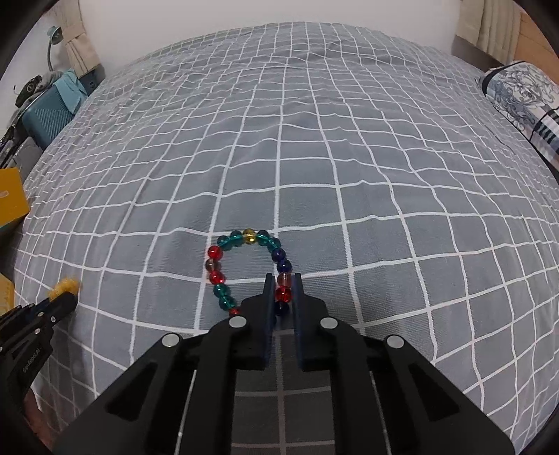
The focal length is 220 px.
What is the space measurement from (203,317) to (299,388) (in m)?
0.071

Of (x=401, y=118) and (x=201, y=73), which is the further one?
(x=201, y=73)

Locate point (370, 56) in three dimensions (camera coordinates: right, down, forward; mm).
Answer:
(242, -489, 433)

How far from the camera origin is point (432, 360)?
9.3cm

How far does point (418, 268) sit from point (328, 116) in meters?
0.223

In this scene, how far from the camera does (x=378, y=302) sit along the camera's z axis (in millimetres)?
118

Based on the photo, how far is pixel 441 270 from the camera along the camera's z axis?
125 mm

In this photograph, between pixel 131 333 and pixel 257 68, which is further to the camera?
pixel 257 68

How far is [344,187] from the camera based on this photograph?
172 millimetres

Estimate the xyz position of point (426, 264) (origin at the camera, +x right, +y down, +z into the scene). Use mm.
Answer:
(100, 26, 128)

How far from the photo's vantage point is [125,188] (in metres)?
0.193

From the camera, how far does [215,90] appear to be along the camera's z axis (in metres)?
0.347

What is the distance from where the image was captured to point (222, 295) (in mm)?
124

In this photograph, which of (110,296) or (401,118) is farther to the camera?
(401,118)

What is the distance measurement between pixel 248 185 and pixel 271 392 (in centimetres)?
15.4

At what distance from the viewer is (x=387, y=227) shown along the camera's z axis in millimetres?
146

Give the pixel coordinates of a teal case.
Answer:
(45, 119)

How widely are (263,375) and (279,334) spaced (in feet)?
0.086
